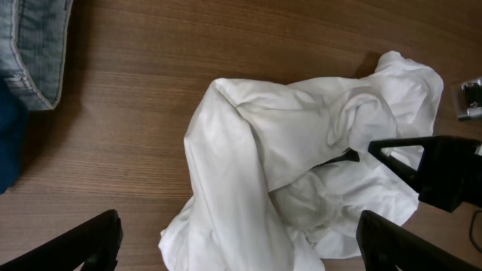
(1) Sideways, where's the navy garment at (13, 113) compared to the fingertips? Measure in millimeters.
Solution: left: 185 millimetres
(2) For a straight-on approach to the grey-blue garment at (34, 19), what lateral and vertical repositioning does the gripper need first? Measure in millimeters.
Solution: left: 193 millimetres, then up: 71 millimetres
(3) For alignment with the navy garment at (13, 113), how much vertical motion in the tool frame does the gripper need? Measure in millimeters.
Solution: up: 2 millimetres
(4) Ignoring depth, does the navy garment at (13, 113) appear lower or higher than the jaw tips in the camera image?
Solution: higher
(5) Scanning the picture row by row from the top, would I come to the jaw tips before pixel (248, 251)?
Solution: yes
